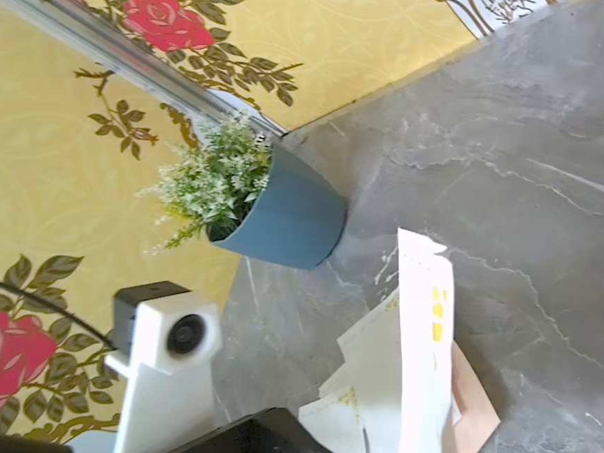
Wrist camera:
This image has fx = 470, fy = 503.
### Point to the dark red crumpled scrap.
Not in the image

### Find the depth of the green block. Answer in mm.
Green block not found

### How far away does the potted plant sit from the point where this was shot, in mm?
Around 542 mm

